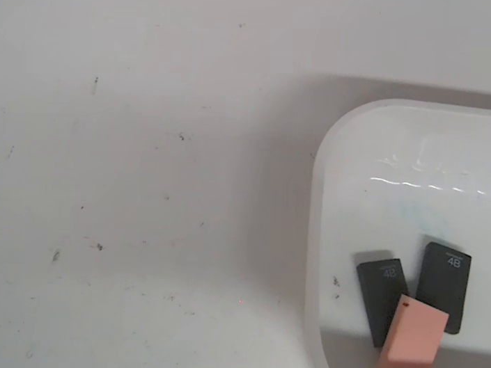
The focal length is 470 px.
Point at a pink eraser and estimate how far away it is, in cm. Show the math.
Position in the image: (417, 324)
Edge pixels: (386, 337), (435, 354)
Size in the image = sqrt((435 - 386)^2 + (354 - 337)^2) = 52 px
Physical size ≈ 2.7 cm
Distance = focal length * physical size / size in the image = 470 * 2.7 / 52 = 24.4 cm
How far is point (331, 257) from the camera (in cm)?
28.3
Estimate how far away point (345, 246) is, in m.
0.286
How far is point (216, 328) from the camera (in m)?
0.266
